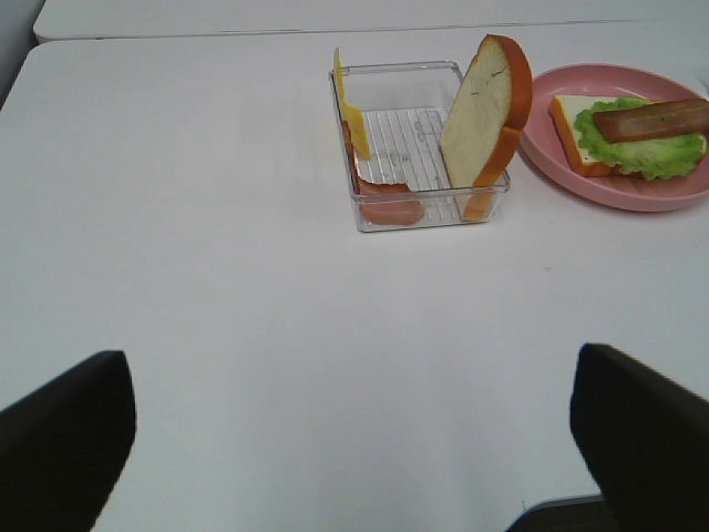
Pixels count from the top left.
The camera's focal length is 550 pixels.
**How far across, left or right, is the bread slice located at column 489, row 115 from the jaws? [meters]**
0.11 m to the right

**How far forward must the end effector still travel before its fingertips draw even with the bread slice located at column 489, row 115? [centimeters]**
35 cm

